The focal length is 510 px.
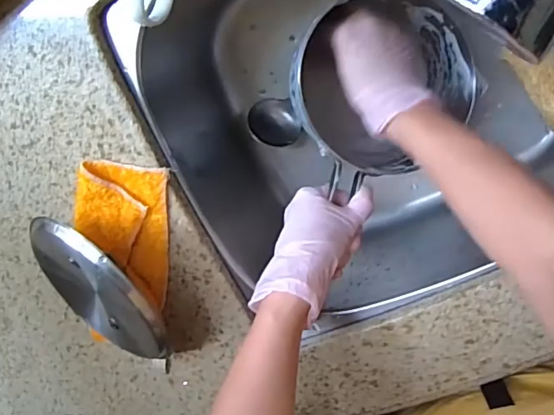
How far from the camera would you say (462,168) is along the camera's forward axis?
1.175 ft

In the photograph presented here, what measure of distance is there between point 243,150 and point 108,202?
20.7 cm

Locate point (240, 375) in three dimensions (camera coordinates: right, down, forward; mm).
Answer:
(-31, 129, 378)

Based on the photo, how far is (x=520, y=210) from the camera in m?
0.316

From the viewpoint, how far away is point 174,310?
50.8cm

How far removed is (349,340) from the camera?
47.0 centimetres

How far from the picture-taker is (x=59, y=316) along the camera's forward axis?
56.1 centimetres

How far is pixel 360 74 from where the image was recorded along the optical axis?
0.436 metres

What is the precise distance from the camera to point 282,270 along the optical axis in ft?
1.343

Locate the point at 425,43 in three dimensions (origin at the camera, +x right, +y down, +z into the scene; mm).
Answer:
(162, -181, 522)

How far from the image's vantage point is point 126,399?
1.910ft

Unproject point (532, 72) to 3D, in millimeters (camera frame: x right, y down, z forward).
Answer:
(269, -143, 477)

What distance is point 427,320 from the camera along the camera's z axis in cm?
44.1
